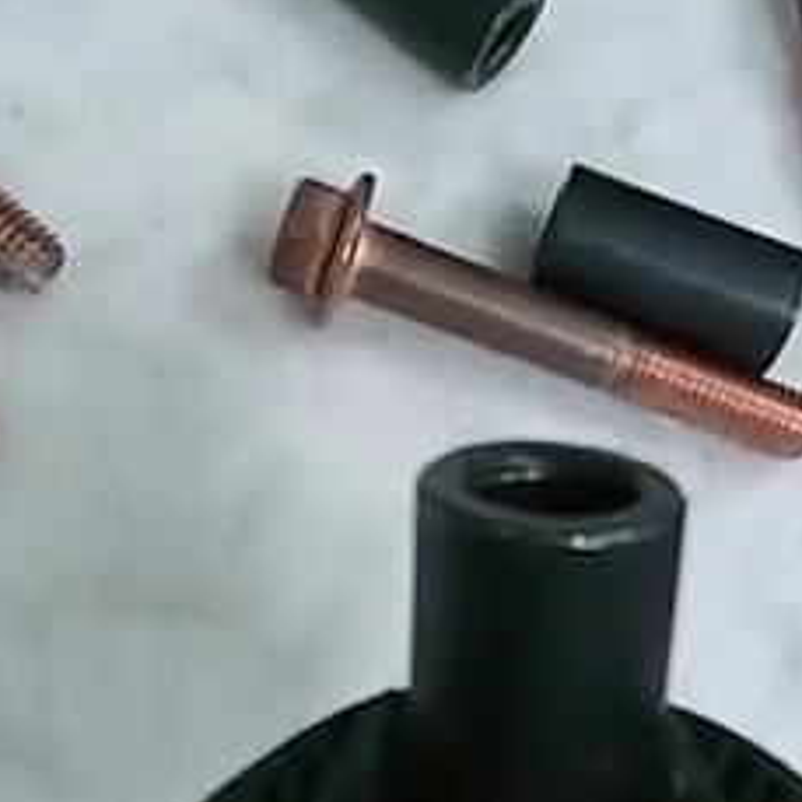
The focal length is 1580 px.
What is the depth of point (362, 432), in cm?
19.6
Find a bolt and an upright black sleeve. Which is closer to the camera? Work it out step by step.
Bolt: pixel (530, 327), depth ≈ 19.7 cm
Upright black sleeve: pixel (537, 677), depth ≈ 11.3 cm
Depths: 11.3 < 19.7
Answer: upright black sleeve
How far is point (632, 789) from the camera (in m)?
0.12
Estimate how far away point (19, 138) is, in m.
0.20
